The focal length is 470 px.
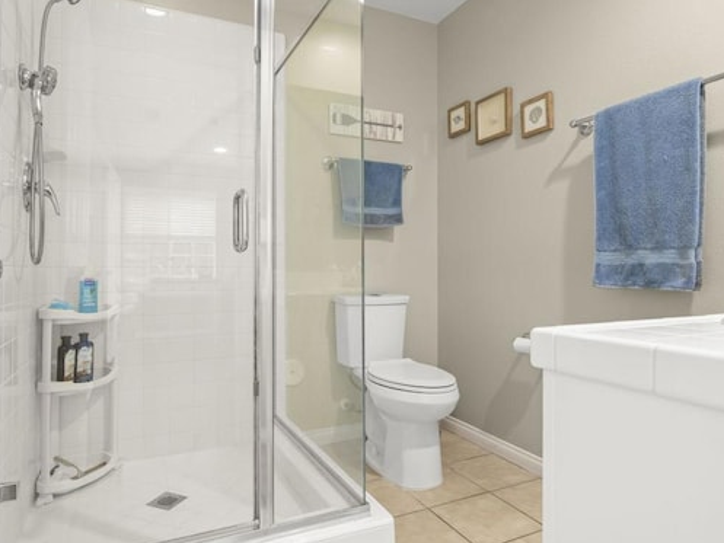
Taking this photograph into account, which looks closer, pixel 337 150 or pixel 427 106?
pixel 337 150

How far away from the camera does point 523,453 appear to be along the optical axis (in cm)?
218

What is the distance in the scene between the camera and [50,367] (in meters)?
1.70

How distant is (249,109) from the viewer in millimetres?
2204

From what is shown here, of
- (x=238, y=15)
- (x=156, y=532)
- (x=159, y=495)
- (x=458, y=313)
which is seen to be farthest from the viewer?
(x=458, y=313)

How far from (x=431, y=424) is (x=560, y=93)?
150 cm

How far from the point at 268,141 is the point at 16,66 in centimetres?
78

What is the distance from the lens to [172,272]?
207cm

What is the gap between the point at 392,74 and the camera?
2.69 meters

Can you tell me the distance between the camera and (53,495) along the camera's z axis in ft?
5.31

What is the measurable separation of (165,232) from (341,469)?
1267 mm

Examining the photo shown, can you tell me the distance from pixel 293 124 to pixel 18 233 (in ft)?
3.27

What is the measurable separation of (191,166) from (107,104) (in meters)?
0.42

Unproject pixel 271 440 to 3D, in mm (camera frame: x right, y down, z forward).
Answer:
(-275, 512, 1406)

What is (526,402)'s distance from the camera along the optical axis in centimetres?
218

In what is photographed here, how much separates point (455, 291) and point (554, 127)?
99 cm

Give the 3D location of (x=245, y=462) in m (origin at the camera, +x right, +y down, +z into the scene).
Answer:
(-0.48, 0.78, 1.88)

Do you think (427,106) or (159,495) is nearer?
(159,495)

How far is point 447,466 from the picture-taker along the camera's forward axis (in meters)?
2.19

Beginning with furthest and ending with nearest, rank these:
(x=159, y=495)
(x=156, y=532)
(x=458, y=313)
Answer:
(x=458, y=313) → (x=159, y=495) → (x=156, y=532)

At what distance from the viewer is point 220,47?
215 centimetres

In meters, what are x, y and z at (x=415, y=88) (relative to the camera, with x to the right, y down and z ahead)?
(0.31, -1.07, 2.77)

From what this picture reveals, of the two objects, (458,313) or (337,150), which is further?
(458,313)
